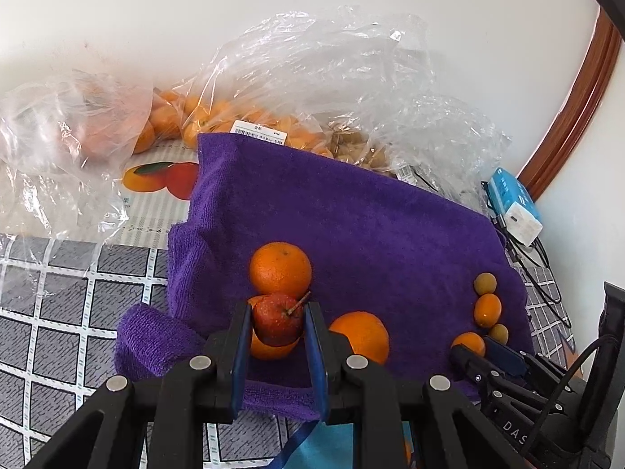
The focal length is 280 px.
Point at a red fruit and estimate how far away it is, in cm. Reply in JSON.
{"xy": [277, 328], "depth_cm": 10.8}
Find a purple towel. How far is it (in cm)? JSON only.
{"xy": [394, 250], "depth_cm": 24.6}
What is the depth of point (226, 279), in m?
0.18
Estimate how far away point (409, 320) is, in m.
0.20
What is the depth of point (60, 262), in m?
0.15
